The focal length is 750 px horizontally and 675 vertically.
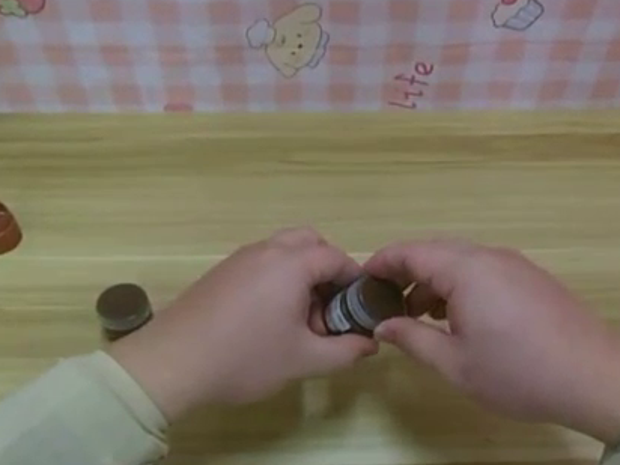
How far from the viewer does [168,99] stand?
2.168ft

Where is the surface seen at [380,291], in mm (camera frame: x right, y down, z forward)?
(39, 36, 419)

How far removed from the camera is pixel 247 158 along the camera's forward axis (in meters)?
0.634

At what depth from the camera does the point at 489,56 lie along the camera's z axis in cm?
61.7

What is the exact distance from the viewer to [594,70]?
629mm

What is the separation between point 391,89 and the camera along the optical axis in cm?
65.0

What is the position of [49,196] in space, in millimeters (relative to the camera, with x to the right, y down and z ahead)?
(-207, -33, 605)

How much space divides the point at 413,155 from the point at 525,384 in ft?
1.090

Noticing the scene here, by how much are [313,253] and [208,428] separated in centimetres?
15.0

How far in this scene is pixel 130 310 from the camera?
1.622ft

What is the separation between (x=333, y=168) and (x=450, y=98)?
5.13 inches

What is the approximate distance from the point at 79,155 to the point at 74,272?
140 mm

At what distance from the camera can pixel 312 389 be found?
1.599 ft

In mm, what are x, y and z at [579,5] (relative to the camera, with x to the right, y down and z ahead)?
(212, -199, 575)

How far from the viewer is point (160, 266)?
0.558 meters

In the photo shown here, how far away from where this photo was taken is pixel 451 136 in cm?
64.5
